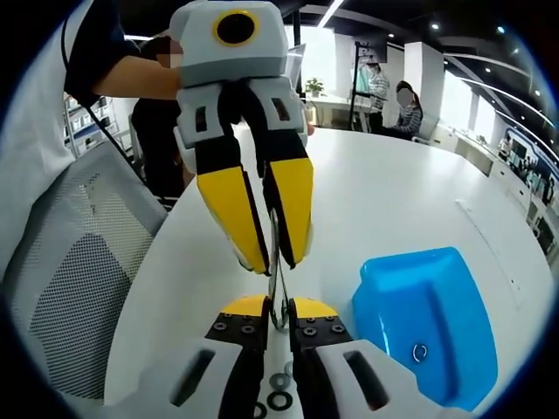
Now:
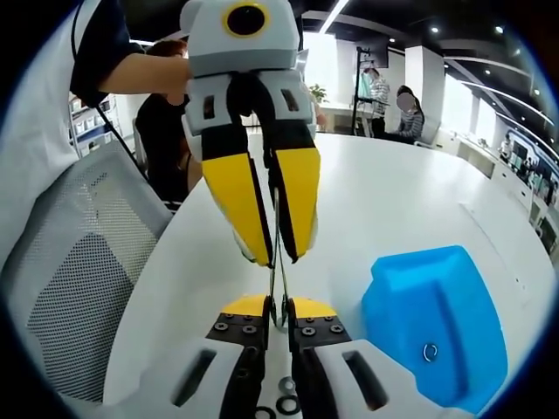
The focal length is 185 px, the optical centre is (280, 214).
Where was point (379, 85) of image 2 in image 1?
[379, 80]
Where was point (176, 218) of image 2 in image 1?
[171, 217]
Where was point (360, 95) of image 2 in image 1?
[358, 90]
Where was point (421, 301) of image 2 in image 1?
[413, 301]
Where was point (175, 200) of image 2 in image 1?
[171, 196]
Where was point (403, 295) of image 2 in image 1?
[394, 295]
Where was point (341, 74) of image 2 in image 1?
[339, 68]
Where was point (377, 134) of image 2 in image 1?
[375, 129]
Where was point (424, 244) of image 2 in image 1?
[418, 244]
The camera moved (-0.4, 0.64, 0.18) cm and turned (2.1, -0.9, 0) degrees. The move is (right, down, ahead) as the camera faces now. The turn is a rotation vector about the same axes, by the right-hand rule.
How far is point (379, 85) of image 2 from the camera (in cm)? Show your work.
In image 1: (379, 80)
Lens distortion: too large to triangulate
Depth by eye ≈ 151.0 cm
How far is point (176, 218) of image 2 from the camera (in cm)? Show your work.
In image 1: (171, 217)
Lens distortion: too large to triangulate
Depth by eye ≈ 25.3 cm
